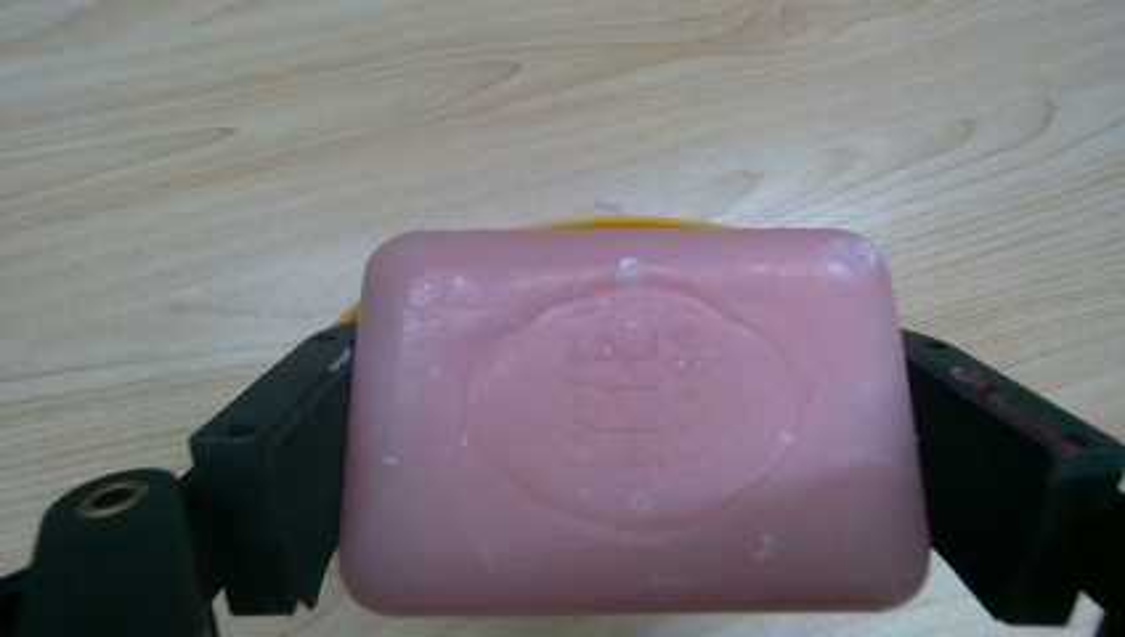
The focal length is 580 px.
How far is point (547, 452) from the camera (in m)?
0.072
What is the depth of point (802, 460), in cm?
7.3
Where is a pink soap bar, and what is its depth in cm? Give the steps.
Pixel: (635, 444)
Edges: (351, 422), (911, 422)
Span in the image = 911 − 351 = 560 px
True span ≈ 7.4 cm
Depth = focal length × true span / span in the image = 580 × 7.4 / 560 = 7.7 cm
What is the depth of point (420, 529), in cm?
7.1
